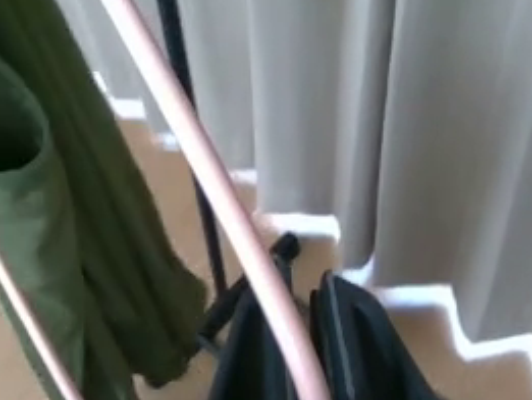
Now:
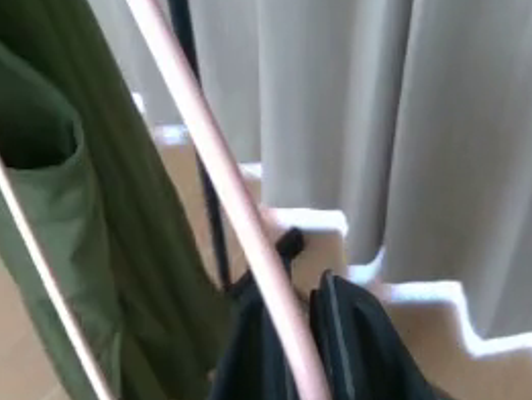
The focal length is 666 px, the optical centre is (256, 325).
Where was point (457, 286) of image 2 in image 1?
[447, 290]
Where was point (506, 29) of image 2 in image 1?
[487, 34]
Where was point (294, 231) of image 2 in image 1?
[289, 236]
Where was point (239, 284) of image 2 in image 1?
[235, 289]
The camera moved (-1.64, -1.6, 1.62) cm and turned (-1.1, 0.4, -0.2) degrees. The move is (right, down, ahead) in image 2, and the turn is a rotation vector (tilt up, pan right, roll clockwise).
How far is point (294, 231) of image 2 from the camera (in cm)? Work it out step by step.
Same point in image 1: (289, 236)
Lens distortion: small
Corrected for the turn = (289, 236) rotated by (1.1, -0.4, 0.2) degrees = (285, 223)
Disparity in x = 285 - 294 = -9 px, too small to triangulate
Depth by eye ≈ 121.3 cm
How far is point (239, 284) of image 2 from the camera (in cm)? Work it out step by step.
Same point in image 1: (235, 289)
Lens distortion: small
Corrected for the turn = (235, 289) rotated by (1.1, -0.4, 0.2) degrees = (230, 276)
Disparity in x = 230 - 239 = -9 px, too small to triangulate
Depth by eye ≈ 118.7 cm
